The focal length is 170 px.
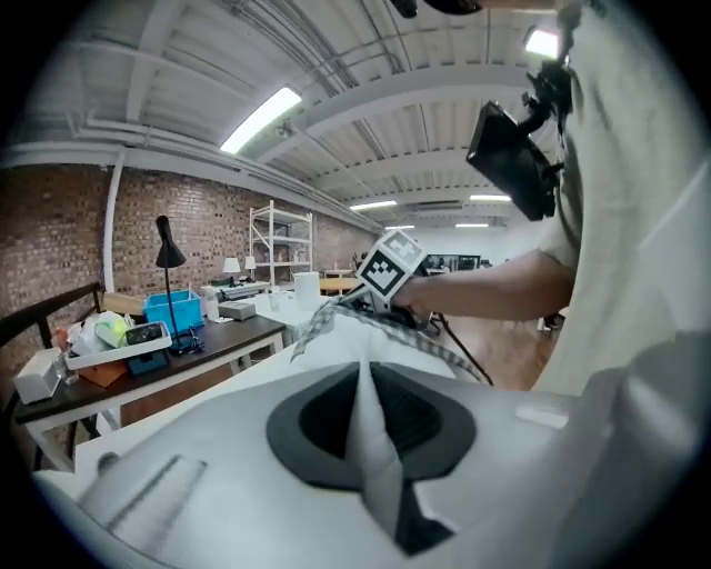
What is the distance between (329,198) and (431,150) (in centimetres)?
244.3

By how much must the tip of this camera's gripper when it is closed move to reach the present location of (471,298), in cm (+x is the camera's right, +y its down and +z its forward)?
(14.1, -2.9, 9.1)

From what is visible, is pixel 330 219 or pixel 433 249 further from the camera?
pixel 433 249

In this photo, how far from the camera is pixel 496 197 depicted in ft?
9.541

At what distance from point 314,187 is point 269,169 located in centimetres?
137.3

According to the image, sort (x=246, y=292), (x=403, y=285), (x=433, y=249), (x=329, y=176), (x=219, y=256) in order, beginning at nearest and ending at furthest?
(x=403, y=285), (x=246, y=292), (x=219, y=256), (x=329, y=176), (x=433, y=249)

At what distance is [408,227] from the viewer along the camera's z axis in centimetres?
550.9

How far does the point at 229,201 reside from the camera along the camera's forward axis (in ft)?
7.134

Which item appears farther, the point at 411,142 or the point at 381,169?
the point at 381,169

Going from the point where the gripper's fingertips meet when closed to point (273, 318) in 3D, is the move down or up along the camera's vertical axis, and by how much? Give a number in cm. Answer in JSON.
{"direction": "down", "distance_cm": 15.5}

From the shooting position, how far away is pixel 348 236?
17.895ft

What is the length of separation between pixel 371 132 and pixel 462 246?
14.832 ft

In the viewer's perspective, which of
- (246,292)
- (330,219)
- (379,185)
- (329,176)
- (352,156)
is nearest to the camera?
(246,292)

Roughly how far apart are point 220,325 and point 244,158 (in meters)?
2.451

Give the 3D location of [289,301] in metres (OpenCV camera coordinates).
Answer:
(-0.522, 0.157, 1.177)

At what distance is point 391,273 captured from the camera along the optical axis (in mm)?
226

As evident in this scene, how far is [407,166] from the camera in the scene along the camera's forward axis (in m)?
2.612

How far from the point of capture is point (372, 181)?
3689 mm

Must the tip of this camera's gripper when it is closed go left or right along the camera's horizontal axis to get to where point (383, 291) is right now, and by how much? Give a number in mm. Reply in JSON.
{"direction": "right", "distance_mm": 26}

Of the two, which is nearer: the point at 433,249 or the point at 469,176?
the point at 469,176

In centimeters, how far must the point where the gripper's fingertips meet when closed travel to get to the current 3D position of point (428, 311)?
17.6

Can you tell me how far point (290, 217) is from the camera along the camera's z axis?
8.967 ft

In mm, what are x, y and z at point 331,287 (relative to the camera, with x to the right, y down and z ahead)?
(-346, 82, 1995)

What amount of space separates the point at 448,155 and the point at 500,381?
3.294m

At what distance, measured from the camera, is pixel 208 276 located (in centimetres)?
199.1

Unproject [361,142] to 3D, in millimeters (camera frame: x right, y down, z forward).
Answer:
(18, -2234, 2282)

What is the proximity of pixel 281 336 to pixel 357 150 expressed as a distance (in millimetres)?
3085
